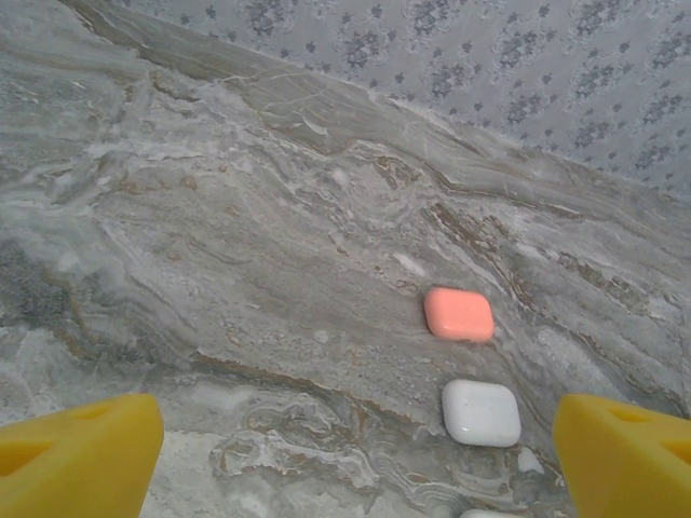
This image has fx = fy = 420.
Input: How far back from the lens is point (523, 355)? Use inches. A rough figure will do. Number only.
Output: 14
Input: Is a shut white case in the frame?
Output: yes
